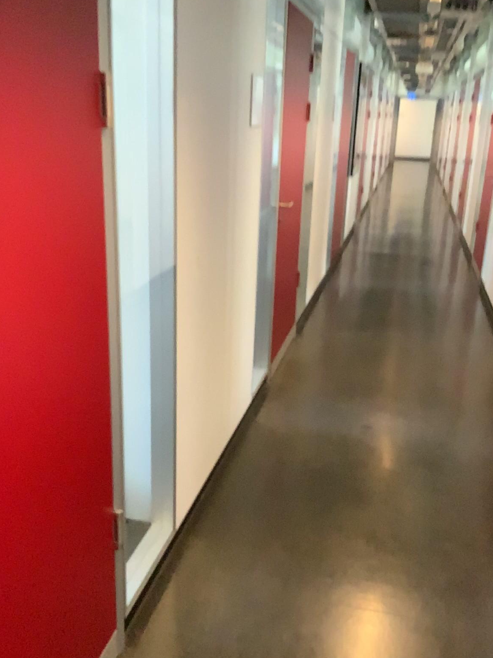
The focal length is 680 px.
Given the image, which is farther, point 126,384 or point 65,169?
point 126,384

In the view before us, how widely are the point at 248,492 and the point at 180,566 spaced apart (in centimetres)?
56

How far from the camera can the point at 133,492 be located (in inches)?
76.7

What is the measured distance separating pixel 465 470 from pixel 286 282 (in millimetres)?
1641

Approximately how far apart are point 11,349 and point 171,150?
916 mm

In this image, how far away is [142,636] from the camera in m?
2.13

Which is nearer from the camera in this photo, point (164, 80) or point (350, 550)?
point (164, 80)

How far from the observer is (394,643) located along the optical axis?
2.12 metres

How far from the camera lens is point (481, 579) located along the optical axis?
2.45 m

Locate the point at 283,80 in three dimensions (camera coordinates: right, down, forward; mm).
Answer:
(197, -1336, 3689)

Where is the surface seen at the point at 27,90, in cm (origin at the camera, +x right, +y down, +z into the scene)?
(-40, -43, 125)

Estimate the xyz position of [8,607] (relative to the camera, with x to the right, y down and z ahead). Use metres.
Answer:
(-0.48, 0.56, 1.38)

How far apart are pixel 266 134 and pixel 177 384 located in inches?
72.4

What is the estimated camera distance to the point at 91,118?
154cm

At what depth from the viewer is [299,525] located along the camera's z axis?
272 centimetres

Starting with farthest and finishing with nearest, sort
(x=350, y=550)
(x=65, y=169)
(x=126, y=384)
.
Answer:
(x=350, y=550)
(x=126, y=384)
(x=65, y=169)

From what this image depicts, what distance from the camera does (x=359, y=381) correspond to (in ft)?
13.9

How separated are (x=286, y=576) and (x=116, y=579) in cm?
70

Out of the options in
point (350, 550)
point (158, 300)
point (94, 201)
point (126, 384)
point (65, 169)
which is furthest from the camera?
point (350, 550)

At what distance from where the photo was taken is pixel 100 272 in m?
1.66

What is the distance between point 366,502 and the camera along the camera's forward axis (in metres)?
2.90

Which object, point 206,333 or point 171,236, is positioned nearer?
point 171,236

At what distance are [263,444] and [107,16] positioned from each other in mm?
2255
